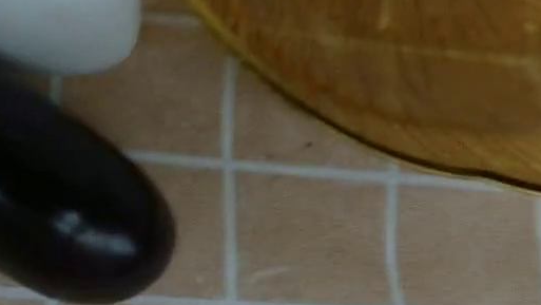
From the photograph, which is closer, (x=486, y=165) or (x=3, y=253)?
(x=3, y=253)

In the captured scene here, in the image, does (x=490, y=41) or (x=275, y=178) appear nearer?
(x=275, y=178)

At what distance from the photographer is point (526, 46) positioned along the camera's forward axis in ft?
0.995

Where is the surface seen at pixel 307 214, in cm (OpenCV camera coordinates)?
(1.0, 1.7, 26.4)

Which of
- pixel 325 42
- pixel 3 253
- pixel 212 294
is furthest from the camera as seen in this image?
pixel 325 42

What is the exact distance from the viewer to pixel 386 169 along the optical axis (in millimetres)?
277

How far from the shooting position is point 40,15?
0.692 ft

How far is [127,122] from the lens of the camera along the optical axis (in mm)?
251

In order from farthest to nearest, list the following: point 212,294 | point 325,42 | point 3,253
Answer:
point 325,42, point 212,294, point 3,253

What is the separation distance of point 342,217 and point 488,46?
0.071m

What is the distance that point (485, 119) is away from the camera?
0.936ft

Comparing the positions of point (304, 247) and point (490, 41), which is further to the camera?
point (490, 41)

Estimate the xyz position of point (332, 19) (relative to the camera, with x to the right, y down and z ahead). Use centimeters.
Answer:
(1.7, -3.7, 28.0)

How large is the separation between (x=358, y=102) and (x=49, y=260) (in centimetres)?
10.4

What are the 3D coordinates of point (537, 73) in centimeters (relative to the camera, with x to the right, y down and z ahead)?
(7.7, -2.2, 30.1)

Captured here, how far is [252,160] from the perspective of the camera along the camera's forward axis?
0.261 m

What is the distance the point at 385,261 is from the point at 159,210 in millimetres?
82

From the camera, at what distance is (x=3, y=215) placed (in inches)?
7.55

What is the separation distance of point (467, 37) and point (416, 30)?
0.017 m

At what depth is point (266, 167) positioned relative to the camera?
0.263 metres

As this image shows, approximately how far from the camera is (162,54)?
258 mm

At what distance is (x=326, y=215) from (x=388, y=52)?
0.169 ft
